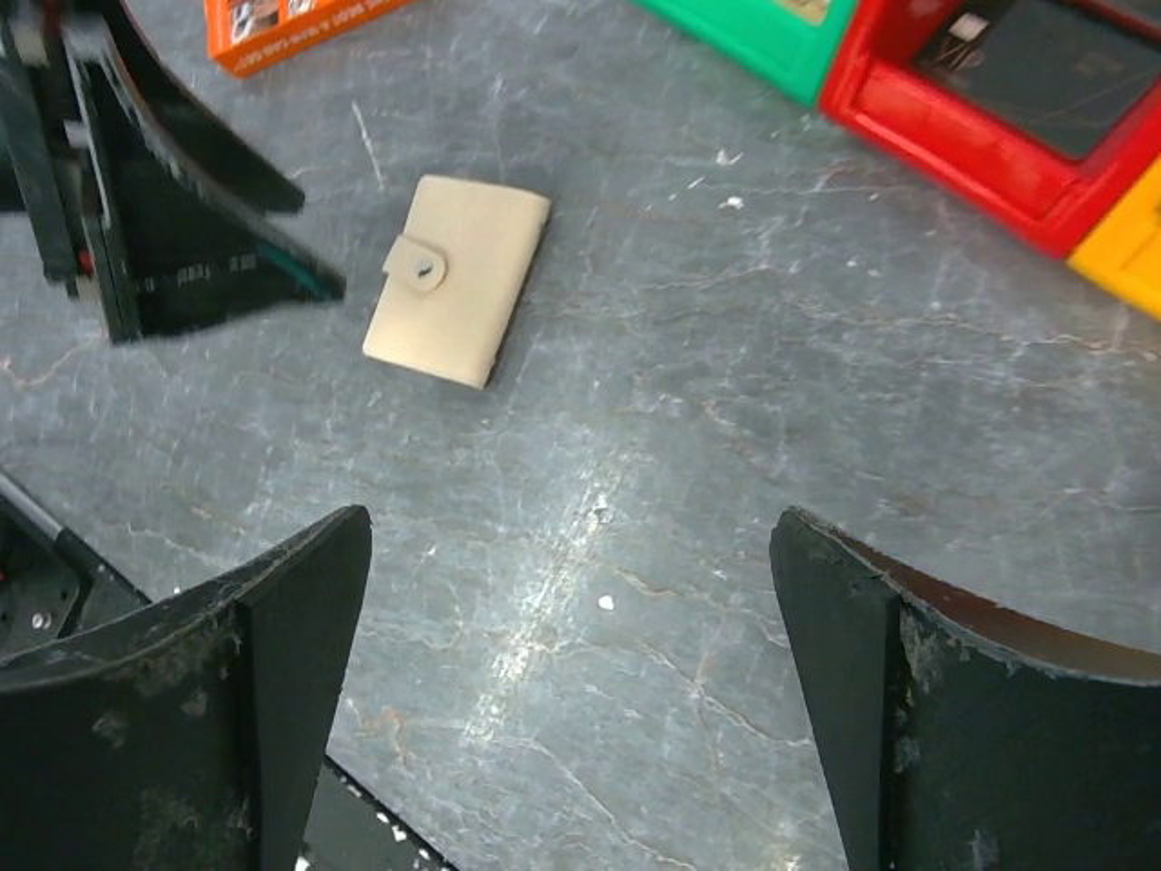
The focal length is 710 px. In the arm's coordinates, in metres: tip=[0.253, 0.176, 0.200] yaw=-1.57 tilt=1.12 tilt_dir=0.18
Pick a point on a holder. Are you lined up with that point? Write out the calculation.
Holder: pixel (458, 300)
Spot straight below the gripper: (714, 552)
Offset right in the image ≈ -0.121 m
Offset up in the image ≈ 0.131 m
Image right, in the arm's axes = (cos(yaw), sin(yaw)) = (cos(-1.57), sin(-1.57)) = (0.001, -1.000)
Image up, in the arm's axes = (-sin(yaw), cos(yaw)) = (1.000, 0.001)
Move = offset right · image right + offset up · image up = -0.121 · (0.001, -1.000) + 0.131 · (1.000, 0.001) = (0.131, 0.121) m
Target = tip + move = (0.253, 0.176) + (0.131, 0.121) = (0.384, 0.297) m
Length of the move = √(0.131² + 0.121²) = 0.178 m
Lined up (within 0.02 m)? 0.178 ≥ 0.02, so no
